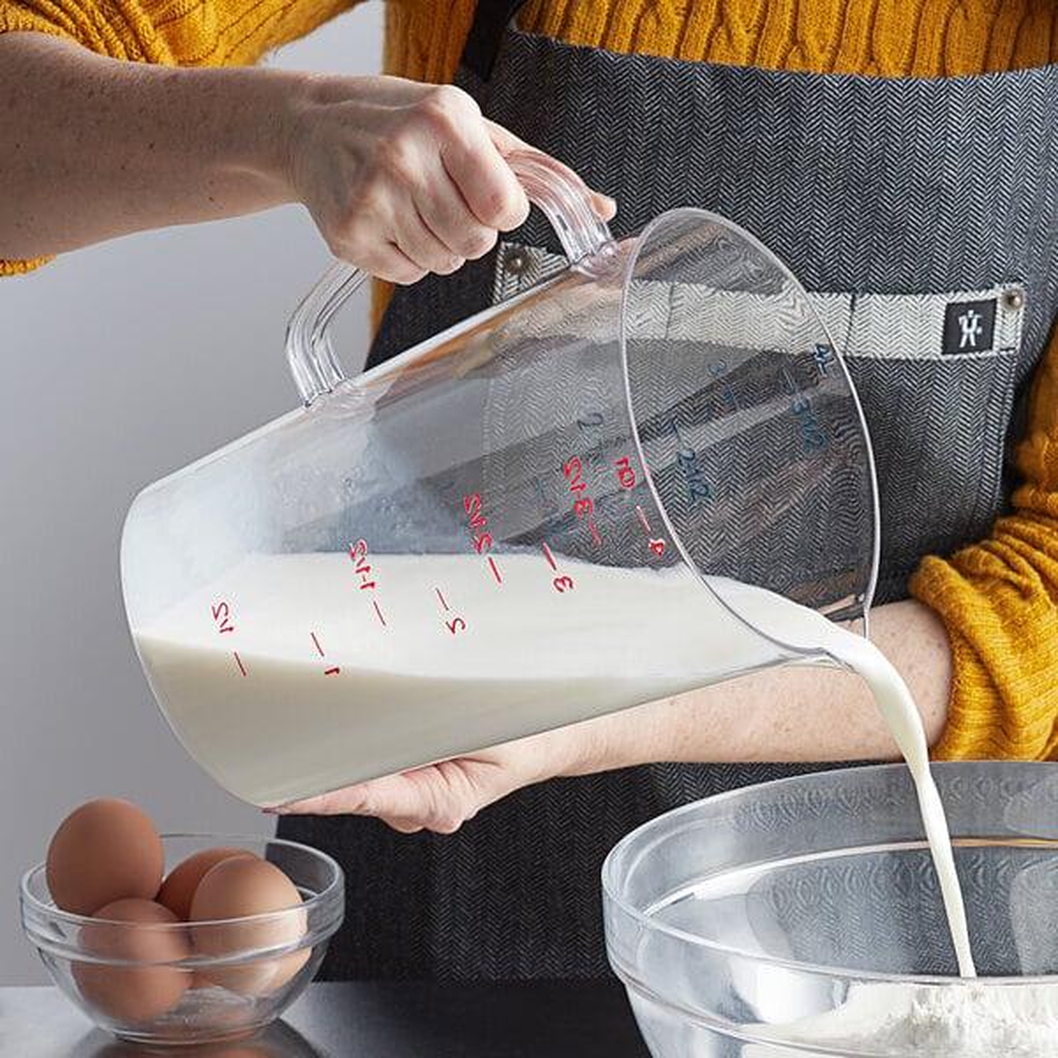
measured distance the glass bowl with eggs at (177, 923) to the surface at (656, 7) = 0.48 metres.
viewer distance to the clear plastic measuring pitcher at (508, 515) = 0.95 metres.
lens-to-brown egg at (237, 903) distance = 1.10 metres.
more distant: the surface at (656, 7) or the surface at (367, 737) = The surface at (656, 7).
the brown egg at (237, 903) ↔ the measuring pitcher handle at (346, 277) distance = 0.26 metres.
